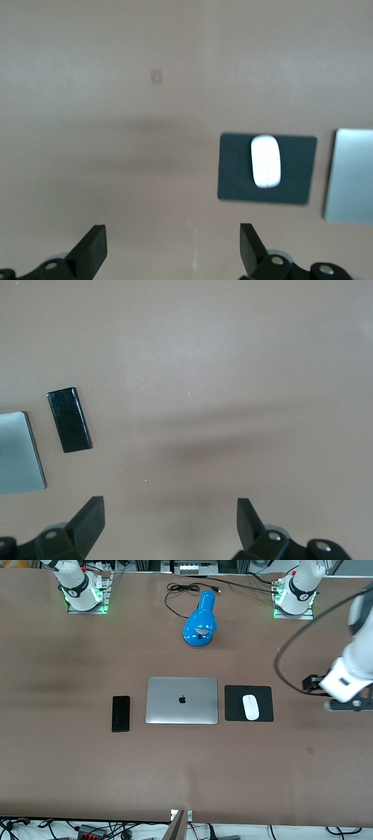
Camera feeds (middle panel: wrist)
1. I'm curious how wide the phone at (69, 420) is. Answer in centimeters.
Roughly 7.5 cm
2. Looking at this picture, how long is the phone at (69, 420)? Answer in centimeters.
Roughly 15.7 cm
3. camera to the phone at (69, 420) distance pls
Answer in centimeters.
Roughly 55.9 cm
